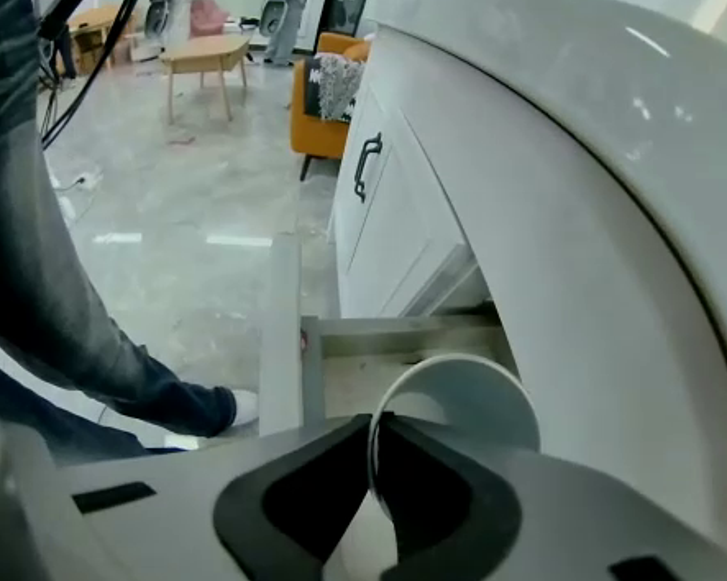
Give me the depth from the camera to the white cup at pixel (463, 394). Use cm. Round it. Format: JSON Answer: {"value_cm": 12}
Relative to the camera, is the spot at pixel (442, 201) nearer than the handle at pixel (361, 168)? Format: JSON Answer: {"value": true}
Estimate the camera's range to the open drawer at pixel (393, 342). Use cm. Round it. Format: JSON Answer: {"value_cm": 22}
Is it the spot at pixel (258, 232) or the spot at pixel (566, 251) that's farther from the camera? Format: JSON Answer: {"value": "spot at pixel (258, 232)"}
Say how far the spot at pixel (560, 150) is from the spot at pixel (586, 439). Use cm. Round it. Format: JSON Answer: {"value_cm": 13}
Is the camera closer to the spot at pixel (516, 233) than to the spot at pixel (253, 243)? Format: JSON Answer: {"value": true}
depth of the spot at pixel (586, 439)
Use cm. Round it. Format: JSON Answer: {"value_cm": 7}
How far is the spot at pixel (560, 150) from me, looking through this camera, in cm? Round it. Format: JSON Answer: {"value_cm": 9}
